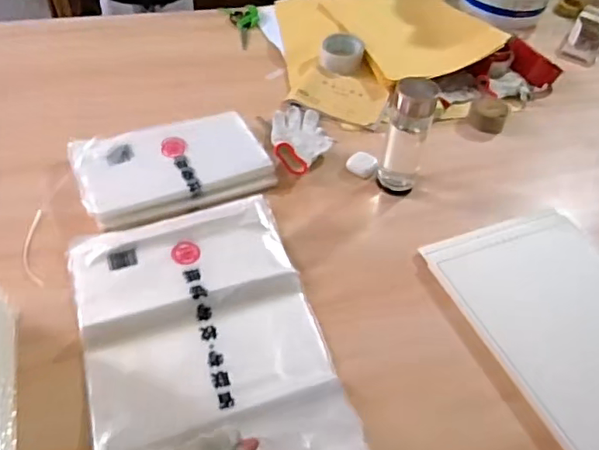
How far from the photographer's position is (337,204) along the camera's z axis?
0.889 metres

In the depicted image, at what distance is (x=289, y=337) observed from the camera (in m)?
0.715

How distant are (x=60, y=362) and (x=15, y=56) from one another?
67.1 cm

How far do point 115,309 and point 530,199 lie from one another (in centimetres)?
72.0

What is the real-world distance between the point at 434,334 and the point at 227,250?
0.318m

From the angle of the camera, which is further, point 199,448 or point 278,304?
point 278,304

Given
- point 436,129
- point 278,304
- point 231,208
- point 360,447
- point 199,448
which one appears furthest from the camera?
point 436,129

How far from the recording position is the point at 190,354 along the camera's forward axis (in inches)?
27.03

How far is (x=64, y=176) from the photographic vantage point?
2.906 ft

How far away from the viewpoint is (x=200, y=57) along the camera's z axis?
1185 millimetres

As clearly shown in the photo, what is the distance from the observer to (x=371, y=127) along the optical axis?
104.0 centimetres

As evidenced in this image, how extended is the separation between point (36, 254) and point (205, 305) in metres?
0.271

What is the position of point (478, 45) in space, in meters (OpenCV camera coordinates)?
(0.374, -0.375, 1.139)

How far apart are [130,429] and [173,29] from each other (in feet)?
3.162

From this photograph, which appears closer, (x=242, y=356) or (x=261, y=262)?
(x=242, y=356)

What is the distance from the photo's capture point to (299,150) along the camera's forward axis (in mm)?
928

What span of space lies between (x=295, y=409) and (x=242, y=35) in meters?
0.931

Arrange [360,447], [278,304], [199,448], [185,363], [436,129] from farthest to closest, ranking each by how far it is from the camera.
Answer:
[436,129] > [278,304] > [185,363] > [360,447] > [199,448]

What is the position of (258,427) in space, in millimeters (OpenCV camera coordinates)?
(-44, 218, 586)

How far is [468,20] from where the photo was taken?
3.980 feet

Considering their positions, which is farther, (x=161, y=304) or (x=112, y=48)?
(x=112, y=48)

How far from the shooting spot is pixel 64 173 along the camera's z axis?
0.890m

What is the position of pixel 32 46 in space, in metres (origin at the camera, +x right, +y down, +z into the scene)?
(-0.538, -0.360, 1.098)
